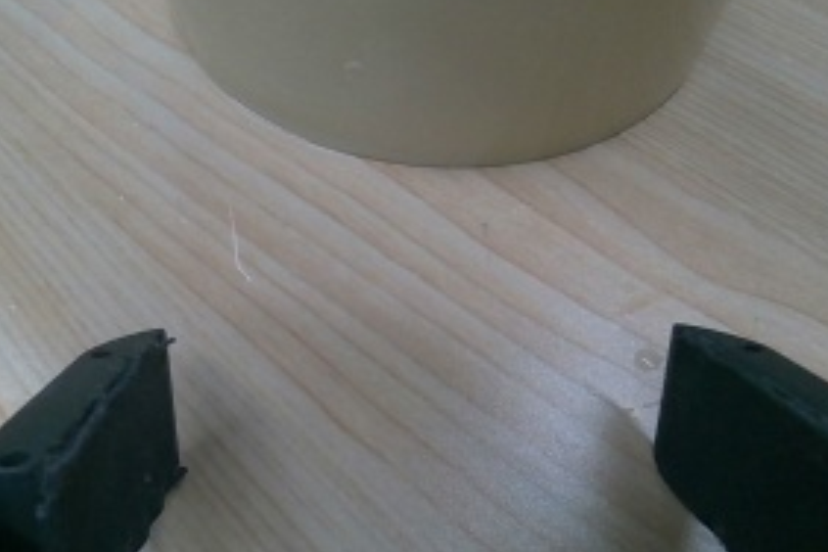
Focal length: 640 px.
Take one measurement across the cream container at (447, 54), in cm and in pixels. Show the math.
Actual size ≈ 10.6 cm
Opposite edges: (201, 66), (691, 66)
Size in pixels = 691 - 201 = 490 px
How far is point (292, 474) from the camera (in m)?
0.100
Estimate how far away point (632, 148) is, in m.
0.135
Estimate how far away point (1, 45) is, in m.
0.151
